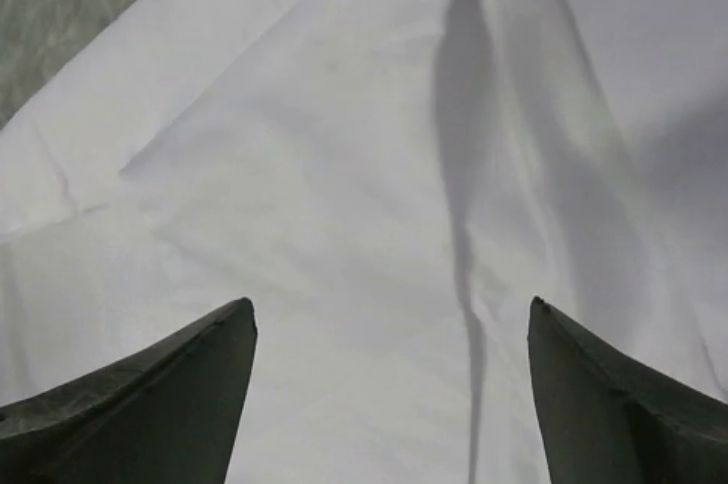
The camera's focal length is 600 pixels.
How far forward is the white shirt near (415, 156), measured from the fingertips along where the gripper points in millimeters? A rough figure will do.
99mm forward.
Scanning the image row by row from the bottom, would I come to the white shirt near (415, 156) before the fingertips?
No.
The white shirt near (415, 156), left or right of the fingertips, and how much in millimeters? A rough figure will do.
Looks like 6mm to the right.
